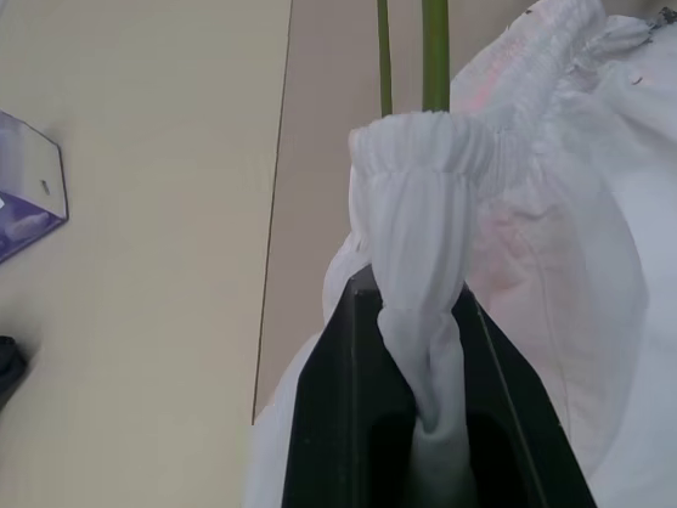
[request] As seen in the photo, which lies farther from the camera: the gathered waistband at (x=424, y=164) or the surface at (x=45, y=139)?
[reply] surface at (x=45, y=139)
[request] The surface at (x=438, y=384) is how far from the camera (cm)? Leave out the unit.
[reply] 6.1
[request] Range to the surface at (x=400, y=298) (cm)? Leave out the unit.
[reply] 6.4
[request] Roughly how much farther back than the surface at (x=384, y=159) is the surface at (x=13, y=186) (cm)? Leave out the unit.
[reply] 30.5
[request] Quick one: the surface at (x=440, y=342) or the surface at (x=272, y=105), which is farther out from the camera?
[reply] surface at (x=272, y=105)
